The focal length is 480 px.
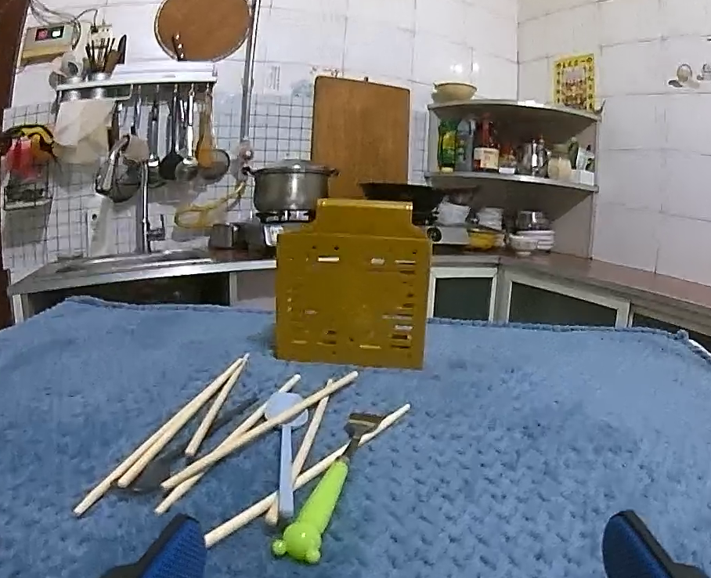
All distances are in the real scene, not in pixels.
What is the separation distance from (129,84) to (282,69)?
598 mm

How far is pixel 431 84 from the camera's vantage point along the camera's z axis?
2053mm

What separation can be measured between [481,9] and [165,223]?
1.796 m

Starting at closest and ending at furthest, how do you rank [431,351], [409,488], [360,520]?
[360,520] < [409,488] < [431,351]

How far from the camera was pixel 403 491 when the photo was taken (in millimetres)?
260

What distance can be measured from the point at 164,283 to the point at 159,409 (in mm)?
971

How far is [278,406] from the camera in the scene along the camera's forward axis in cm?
35.8

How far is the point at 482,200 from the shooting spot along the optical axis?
214.1 centimetres

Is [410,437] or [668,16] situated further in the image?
[668,16]

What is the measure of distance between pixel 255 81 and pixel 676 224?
65.90 inches

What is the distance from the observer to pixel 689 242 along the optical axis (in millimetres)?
1467

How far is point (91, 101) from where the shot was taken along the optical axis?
1.374 metres

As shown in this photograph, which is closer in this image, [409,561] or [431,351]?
[409,561]

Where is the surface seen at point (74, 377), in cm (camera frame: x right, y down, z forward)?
(-28.4, 7.6, 41.9)

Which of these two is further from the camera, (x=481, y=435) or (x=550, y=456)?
(x=481, y=435)

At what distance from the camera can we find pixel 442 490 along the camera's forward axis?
26.0 centimetres

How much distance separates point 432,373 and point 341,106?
1.650 metres

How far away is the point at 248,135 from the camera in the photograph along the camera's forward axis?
170.9 centimetres

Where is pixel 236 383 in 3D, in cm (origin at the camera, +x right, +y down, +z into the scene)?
(-10.8, 8.2, 41.9)

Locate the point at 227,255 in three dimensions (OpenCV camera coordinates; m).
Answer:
(-0.376, -0.105, 1.389)

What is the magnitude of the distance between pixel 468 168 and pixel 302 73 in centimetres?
80.3

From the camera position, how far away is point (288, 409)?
0.346m

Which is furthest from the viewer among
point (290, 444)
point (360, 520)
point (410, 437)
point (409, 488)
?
point (410, 437)
